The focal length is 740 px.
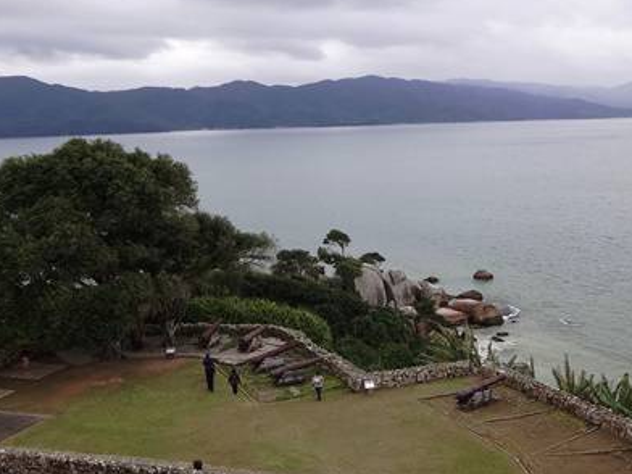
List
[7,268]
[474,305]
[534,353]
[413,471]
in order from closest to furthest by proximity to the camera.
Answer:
[413,471] < [7,268] < [534,353] < [474,305]

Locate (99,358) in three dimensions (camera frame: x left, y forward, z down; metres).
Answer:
(8.87, 31.14, 5.04)

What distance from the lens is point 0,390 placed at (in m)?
28.4

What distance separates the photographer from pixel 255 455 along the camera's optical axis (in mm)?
21551

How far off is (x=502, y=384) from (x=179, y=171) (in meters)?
16.8

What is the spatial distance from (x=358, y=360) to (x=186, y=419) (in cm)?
1299

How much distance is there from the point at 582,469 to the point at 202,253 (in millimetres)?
19980

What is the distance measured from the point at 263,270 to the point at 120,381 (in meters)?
30.5

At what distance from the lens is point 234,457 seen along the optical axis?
70.8ft

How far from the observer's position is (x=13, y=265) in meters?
28.1

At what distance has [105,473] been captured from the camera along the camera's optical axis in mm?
21136

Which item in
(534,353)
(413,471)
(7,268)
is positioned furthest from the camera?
(534,353)

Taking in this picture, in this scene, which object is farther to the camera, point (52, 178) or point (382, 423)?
point (52, 178)

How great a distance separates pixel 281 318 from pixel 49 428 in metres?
14.3

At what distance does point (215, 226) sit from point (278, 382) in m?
10.6

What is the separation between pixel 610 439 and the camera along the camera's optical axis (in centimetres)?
2088

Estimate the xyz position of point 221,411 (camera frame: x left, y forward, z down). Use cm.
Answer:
(312, 2488, 586)

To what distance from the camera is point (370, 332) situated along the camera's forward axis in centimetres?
4558

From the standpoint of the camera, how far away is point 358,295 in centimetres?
5618

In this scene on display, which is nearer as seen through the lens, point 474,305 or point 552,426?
point 552,426

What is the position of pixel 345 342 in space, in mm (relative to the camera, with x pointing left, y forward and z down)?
(-1665, 40150, 5789)

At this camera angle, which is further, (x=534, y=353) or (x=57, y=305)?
(x=534, y=353)

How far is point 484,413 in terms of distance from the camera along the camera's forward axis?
23568mm
